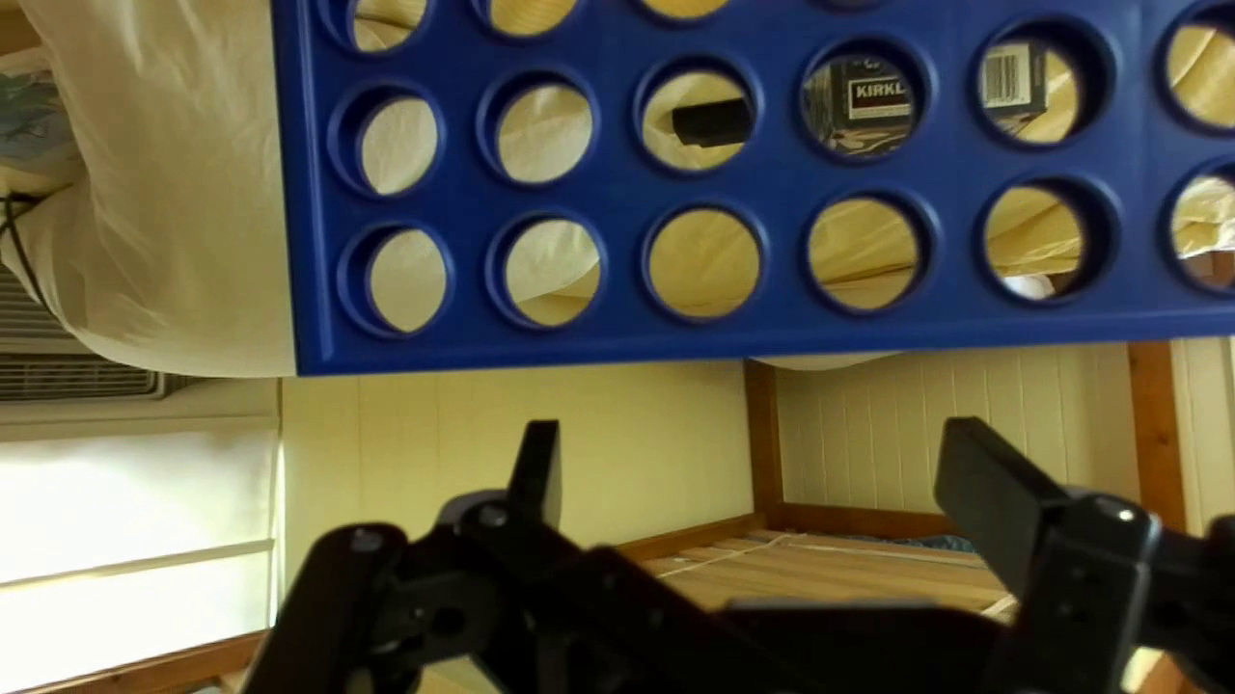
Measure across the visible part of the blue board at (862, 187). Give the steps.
Actual size ≈ 19.0 cm
Endpoints: (286, 187), (1183, 187)
Apparent size = 1183 - 286 = 897 px
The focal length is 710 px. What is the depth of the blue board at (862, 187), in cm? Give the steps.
Depth = focal length × actual size / apparent size = 710 × 19.0 / 897 = 15.0 cm
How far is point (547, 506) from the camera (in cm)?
13.0
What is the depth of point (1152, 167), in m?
0.140
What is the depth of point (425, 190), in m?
0.162
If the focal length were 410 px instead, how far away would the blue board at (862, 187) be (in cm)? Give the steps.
Depth = focal length × actual size / apparent size = 410 × 19.0 / 897 = 8.7 cm
